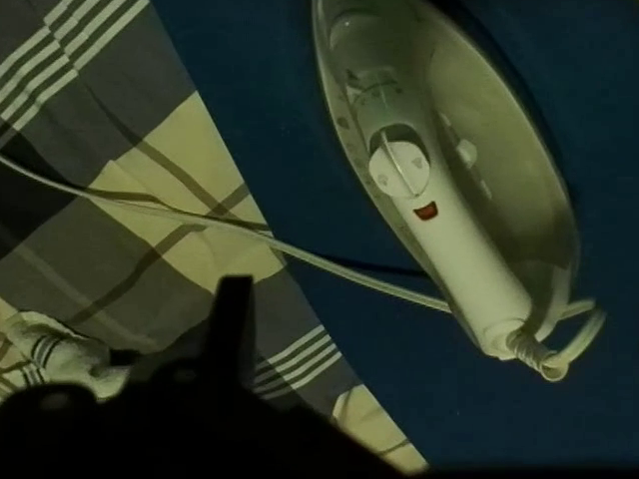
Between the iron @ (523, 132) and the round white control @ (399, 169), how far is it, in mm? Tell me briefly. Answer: It comes to 124 millimetres.
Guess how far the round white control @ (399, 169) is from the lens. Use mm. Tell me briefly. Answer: 333 millimetres, roughly.
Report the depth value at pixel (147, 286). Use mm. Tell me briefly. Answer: Its depth is about 595 millimetres.
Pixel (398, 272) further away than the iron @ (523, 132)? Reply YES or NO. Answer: YES
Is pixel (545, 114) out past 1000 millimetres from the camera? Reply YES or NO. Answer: NO
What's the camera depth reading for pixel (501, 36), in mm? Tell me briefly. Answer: 437 millimetres from the camera.
